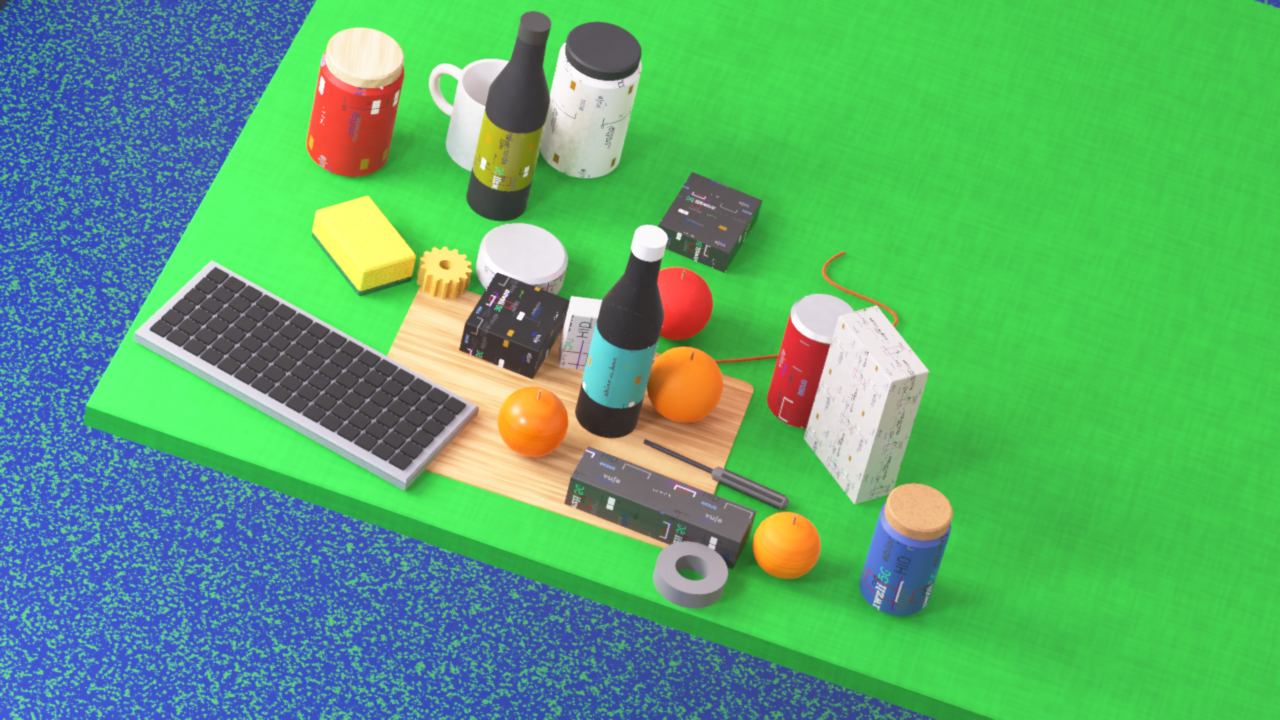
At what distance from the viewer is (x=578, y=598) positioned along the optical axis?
19.118 ft

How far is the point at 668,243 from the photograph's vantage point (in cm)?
506.6

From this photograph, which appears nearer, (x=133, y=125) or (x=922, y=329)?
(x=922, y=329)

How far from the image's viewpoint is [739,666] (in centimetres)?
579.7

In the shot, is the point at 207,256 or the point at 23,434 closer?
the point at 207,256

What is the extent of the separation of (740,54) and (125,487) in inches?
38.04

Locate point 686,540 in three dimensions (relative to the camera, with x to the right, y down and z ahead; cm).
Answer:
(4.3, 16.6, 476.5)

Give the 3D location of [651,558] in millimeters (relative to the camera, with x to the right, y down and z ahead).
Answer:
(11, 182, 4763)

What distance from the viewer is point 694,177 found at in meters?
5.114

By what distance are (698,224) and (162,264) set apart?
1.202 meters

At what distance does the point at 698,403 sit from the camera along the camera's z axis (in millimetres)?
4858

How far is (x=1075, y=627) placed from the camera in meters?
4.798

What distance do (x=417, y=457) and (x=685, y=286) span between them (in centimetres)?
33.7

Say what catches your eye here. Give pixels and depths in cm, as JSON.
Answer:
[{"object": "box", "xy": [658, 505], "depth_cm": 475.8}]

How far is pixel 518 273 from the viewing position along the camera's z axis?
4956 mm

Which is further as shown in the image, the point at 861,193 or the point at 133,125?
the point at 133,125

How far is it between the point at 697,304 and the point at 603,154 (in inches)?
9.33

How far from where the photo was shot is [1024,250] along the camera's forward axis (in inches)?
203.48
